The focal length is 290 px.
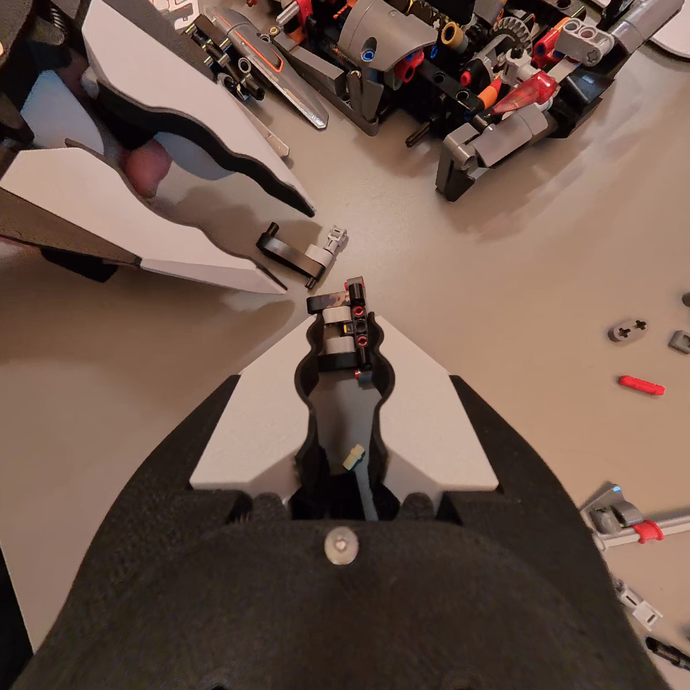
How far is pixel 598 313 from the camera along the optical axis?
0.456 feet

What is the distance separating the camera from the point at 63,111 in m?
0.109

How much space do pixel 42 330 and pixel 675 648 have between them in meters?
0.358

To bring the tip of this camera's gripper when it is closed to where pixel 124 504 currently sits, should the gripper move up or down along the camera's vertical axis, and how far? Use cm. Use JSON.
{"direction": "down", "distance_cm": 4.7}

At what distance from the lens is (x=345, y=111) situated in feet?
0.587

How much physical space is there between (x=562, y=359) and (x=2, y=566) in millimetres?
331

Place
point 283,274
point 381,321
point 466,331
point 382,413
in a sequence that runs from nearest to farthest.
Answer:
point 382,413 → point 381,321 → point 466,331 → point 283,274

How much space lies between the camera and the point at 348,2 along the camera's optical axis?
6.35 inches

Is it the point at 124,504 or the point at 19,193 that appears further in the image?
the point at 19,193

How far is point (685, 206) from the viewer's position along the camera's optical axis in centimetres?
14.1

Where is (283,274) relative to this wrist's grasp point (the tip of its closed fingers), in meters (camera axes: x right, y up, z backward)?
(-0.037, 0.026, -0.018)

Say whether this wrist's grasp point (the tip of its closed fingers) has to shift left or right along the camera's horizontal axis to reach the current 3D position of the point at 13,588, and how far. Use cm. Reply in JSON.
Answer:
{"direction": "left", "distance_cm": 18.6}

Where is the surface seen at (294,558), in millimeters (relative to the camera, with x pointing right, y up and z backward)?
(-8, -35, -48)

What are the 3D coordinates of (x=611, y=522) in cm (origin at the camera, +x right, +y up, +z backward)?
(10.9, -7.2, -11.8)

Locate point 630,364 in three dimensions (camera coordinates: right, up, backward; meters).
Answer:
(0.131, -0.009, -0.133)

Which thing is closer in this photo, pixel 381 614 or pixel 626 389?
pixel 381 614

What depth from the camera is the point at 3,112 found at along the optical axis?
89 mm

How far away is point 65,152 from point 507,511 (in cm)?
16.5

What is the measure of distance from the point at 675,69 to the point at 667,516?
0.733 feet

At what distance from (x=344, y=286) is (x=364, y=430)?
0.259 ft

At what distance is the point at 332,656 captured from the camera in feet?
0.126

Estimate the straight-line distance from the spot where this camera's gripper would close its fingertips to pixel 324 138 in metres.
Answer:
0.119

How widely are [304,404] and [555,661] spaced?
0.064m

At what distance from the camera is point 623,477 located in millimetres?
126

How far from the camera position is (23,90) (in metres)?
0.098

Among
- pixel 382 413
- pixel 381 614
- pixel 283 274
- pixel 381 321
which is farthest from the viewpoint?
pixel 283 274

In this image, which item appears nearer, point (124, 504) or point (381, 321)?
point (124, 504)
